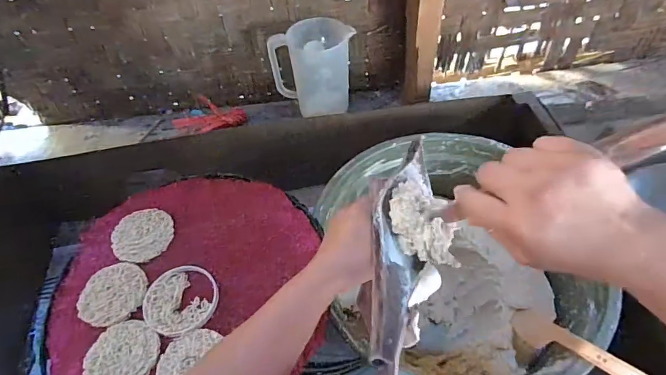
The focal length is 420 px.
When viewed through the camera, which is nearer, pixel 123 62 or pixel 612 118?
pixel 123 62

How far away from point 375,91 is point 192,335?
62.6 centimetres

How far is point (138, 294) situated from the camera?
0.527 meters

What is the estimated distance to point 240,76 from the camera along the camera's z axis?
0.866 meters

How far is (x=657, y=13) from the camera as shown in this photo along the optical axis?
2.830ft

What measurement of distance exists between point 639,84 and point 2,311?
1.295 m

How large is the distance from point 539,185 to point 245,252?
1.301 ft

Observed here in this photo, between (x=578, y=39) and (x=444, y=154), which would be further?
(x=578, y=39)

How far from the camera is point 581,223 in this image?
10.17 inches

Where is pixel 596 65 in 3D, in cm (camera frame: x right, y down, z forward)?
(59.5, -27.6, 94.7)

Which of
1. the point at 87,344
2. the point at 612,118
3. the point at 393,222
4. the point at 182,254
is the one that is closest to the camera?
the point at 393,222

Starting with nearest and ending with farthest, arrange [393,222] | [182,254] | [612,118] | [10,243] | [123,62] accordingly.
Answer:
[393,222], [182,254], [10,243], [123,62], [612,118]

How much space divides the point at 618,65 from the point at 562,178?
889mm

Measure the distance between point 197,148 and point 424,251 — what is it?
60.6 centimetres

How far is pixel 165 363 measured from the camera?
0.469 meters

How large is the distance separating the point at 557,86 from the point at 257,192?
0.706 metres

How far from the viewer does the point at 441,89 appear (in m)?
0.923

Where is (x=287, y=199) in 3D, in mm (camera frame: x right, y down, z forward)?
(-65, 17, 600)

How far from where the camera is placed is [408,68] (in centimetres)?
83.0

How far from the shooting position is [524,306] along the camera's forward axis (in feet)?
2.066

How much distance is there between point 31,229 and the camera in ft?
2.496

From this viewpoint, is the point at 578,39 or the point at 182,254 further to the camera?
the point at 578,39

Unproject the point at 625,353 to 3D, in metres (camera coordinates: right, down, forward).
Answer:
(0.428, 0.242, 0.614)
